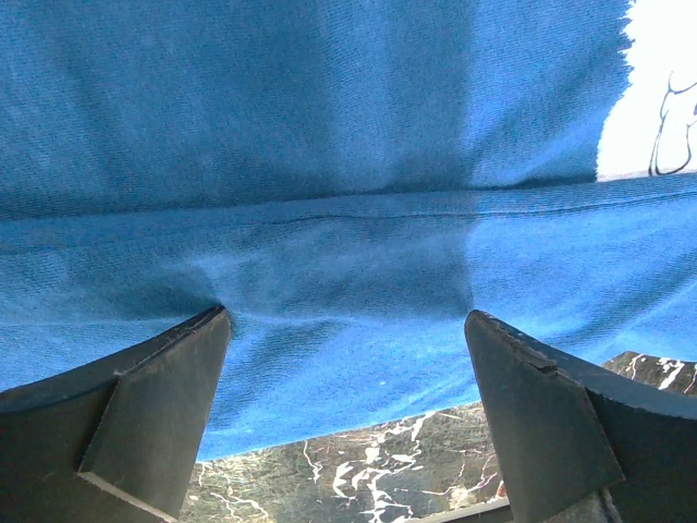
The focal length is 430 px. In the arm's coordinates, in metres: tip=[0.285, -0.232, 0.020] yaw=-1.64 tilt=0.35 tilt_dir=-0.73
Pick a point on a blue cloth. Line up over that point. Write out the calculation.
Blue cloth: pixel (352, 173)
Going straight down, the gripper lands at: (342, 313)
Gap right in the image ≈ 0.002 m
Gap up in the image ≈ 0.052 m
Image right, in the arm's axes = (cos(yaw), sin(yaw)) = (cos(-1.64), sin(-1.64)) = (-0.069, -0.998)
Image up, in the arm's axes = (-sin(yaw), cos(yaw)) = (0.998, -0.069)
Move = gap right × image right + gap up × image up = 0.002 × (-0.069, -0.998) + 0.052 × (0.998, -0.069) = (0.052, -0.006) m
New position = tip + move = (0.285, -0.232) + (0.052, -0.006) = (0.337, -0.238) m
Distance to move = √(0.052² + (-0.006)²) = 0.052 m
Lined up already (within 0.02 m)? 0.052 ≥ 0.02, so no
